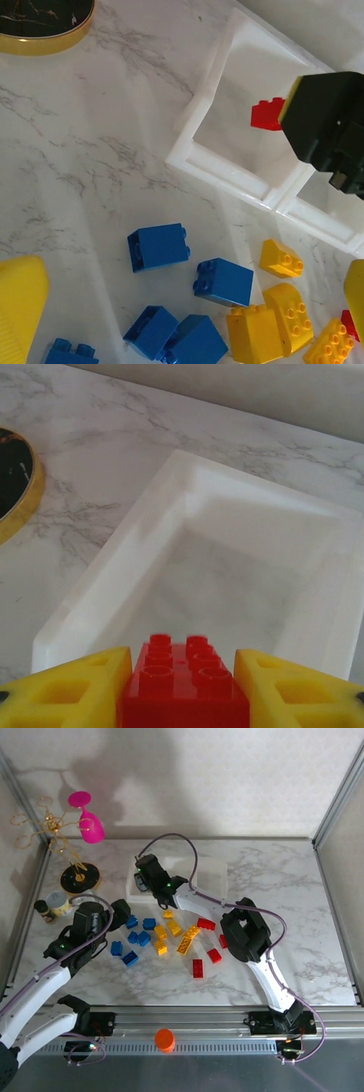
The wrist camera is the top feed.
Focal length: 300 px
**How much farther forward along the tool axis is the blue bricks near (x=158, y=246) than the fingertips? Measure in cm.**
11.0

